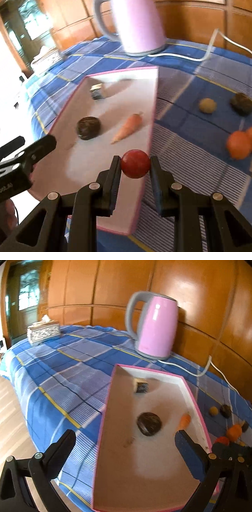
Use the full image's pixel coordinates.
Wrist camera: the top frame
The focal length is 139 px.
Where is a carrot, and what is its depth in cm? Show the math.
Position in the image: (128, 128)
Endpoints: (113, 144), (141, 115)
Size in the image = √((141 - 113)² + (144 - 115)²) = 40 px
Physical size ≈ 6.3 cm
Depth = focal length · physical size / size in the image = 139 · 6.3 / 40 = 21.9 cm
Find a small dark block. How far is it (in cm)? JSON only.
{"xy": [96, 92], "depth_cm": 27.1}
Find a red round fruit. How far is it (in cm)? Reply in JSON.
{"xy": [135, 166], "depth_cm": 10.4}
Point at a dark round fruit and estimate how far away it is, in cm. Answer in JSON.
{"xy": [88, 128], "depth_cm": 21.5}
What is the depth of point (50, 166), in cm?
21.1
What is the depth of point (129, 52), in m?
0.399
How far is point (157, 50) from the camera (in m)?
0.378
